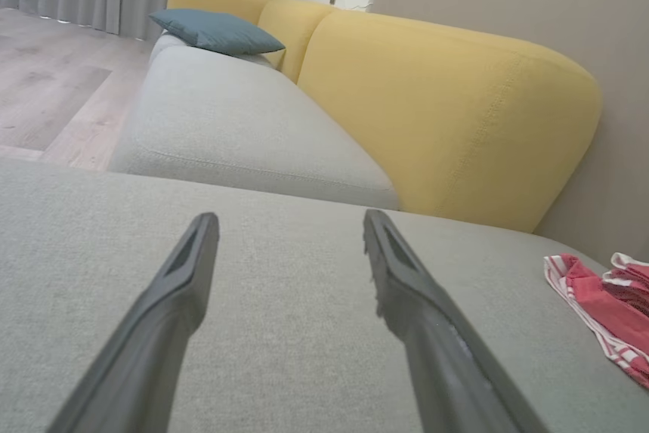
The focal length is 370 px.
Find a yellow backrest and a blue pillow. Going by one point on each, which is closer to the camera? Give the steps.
Yellow backrest: at (468, 107), depth ≈ 69.5 cm
Blue pillow: at (216, 32), depth ≈ 160.4 cm
Depths: 69.5 < 160.4
Answer: yellow backrest
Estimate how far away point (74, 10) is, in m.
3.137
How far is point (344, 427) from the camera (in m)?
0.225
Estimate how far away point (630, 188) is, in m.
0.688
